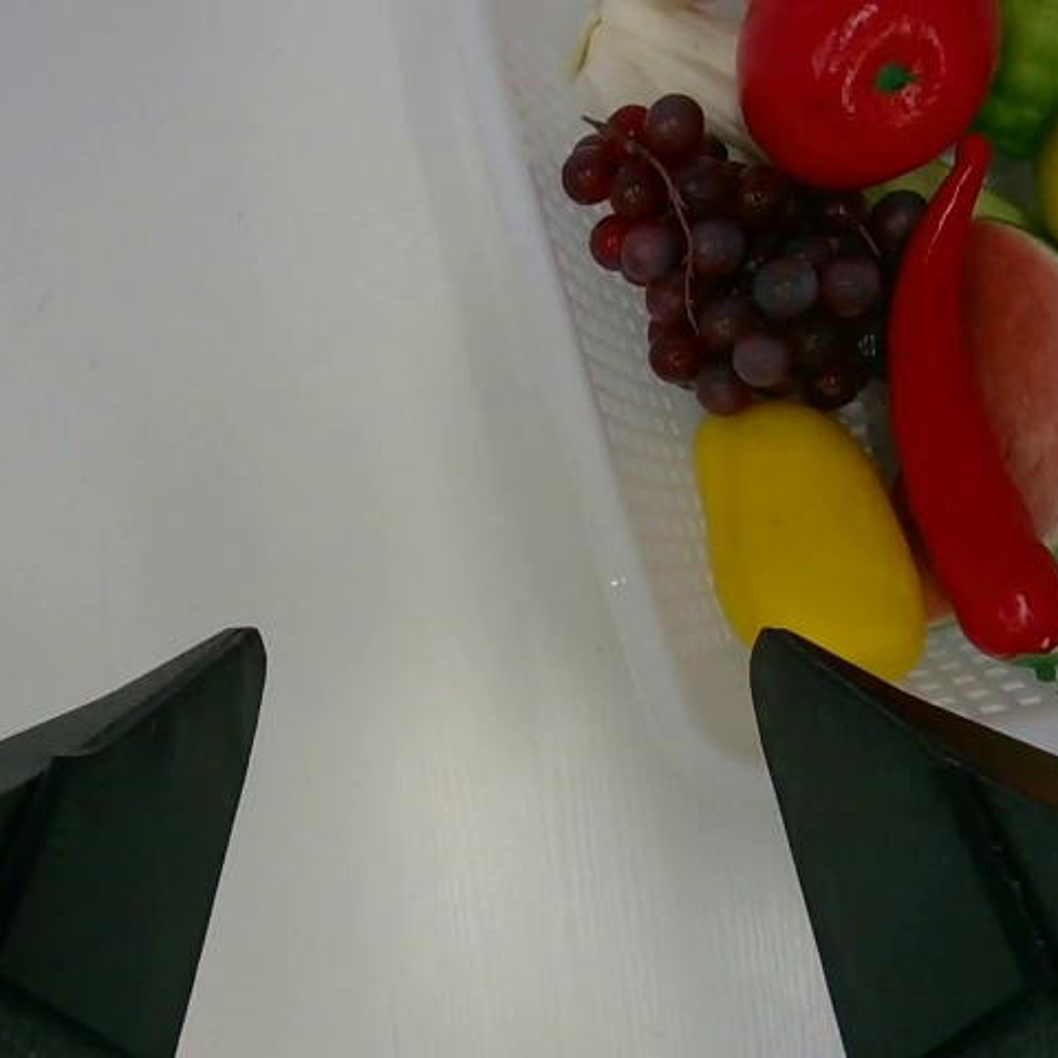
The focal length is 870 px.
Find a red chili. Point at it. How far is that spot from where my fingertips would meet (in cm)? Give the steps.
Where the fingertips would meet: pixel (503, 651), depth ≈ 14.9 cm
Red chili: pixel (1001, 578), depth ≈ 25.7 cm
Forward = object depth - fingertip depth = 25.7 - 14.9 = 10.8 cm
Right of the fingertips ≈ 14.8 cm
Down from the fingertips ≈ -0.7 cm
Straight-line distance = sqrt(forward^2 + right^2 + down^2) = sqrt(10.8^2 + 14.8^2 + (-0.7)^2) = 18.3 cm
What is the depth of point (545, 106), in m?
0.317
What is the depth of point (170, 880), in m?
0.110
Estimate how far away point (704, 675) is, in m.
0.273
